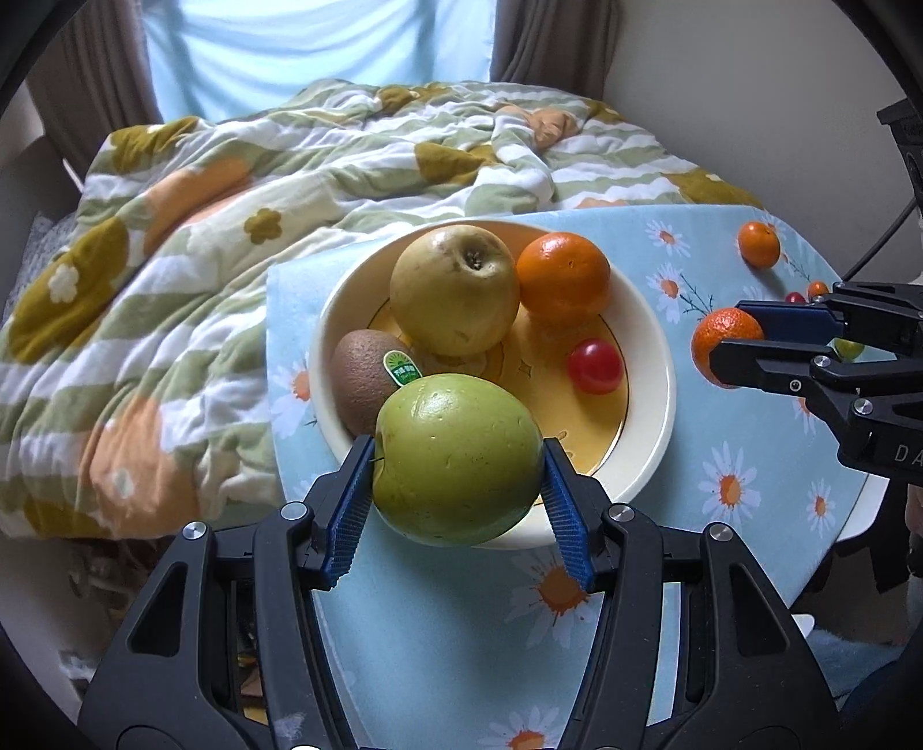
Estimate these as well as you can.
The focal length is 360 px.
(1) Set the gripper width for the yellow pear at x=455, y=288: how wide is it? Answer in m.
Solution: 0.068 metres
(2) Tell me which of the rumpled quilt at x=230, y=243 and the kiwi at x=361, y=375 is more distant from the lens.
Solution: The rumpled quilt
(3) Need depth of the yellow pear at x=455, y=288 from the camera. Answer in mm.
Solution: 161 millimetres
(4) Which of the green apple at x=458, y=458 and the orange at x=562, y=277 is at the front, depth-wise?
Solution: The green apple
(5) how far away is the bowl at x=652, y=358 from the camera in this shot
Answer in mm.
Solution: 188 millimetres
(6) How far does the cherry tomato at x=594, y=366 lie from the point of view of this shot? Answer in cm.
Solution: 18.1 centimetres
